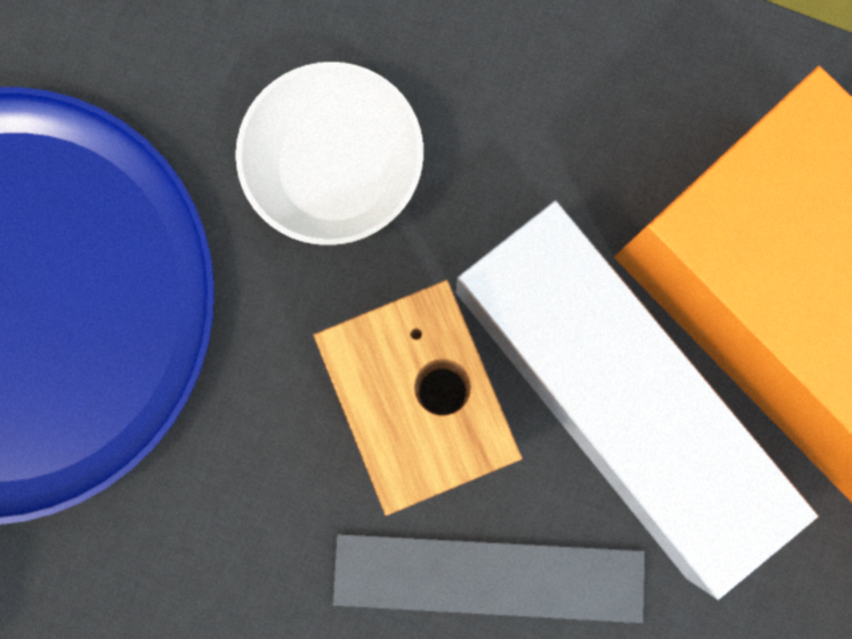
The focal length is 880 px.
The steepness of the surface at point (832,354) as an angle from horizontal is 0 degrees.
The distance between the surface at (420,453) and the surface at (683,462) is 10.6 cm.
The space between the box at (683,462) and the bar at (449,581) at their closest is 0.7 cm.
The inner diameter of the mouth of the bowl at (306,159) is 7.7 cm.
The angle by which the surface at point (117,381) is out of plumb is 90 degrees.
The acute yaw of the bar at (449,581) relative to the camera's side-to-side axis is 3 degrees.
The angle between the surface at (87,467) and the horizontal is 21 degrees.
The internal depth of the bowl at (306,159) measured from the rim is 2.0 cm.
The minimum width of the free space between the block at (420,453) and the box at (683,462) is 0.6 cm.
